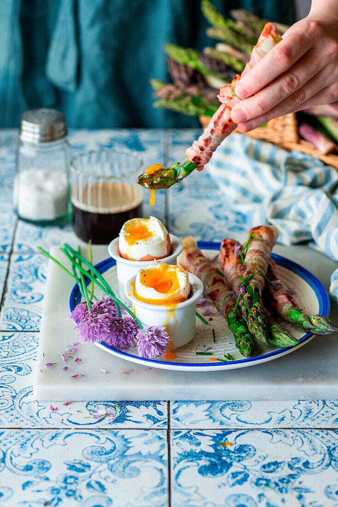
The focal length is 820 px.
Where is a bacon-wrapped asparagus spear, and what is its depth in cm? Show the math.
Pixel: (214, 125)
Edges: (156, 188), (276, 29)
Size in the image = √((276 − 156)² + (188 − 29)²) = 199 px
Real size ≈ 17.1 cm
Depth = focal length × real size ÷ size in the image = 820 × 17.1 ÷ 199 = 70.5 cm
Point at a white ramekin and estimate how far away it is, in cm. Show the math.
Pixel: (169, 314)
Edges: (127, 298), (195, 320)
Size in the image = √((195 − 127)² + (320 − 298)²) = 71 px
Real size ≈ 6.0 cm
Depth = focal length × real size ÷ size in the image = 820 × 6.0 ÷ 71 = 69.3 cm
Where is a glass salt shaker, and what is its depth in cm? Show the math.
Pixel: (43, 168)
Edges: (41, 224), (44, 108)
Size in the image = √((44 − 41)² + (224 − 108)²) = 116 px
Real size ≈ 13.3 cm
Depth = focal length × real size ÷ size in the image = 820 × 13.3 ÷ 116 = 94.0 cm
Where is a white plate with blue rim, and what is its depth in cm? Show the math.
Pixel: (223, 336)
Edges: (96, 344), (329, 308)
Size in the image = √((329 − 96)² + (344 − 308)²) = 236 px
Real size ≈ 20.7 cm
Depth = focal length × real size ÷ size in the image = 820 × 20.7 ÷ 236 = 71.9 cm
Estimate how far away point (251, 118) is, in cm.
67.5
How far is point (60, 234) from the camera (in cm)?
93.8
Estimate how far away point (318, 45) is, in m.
0.664
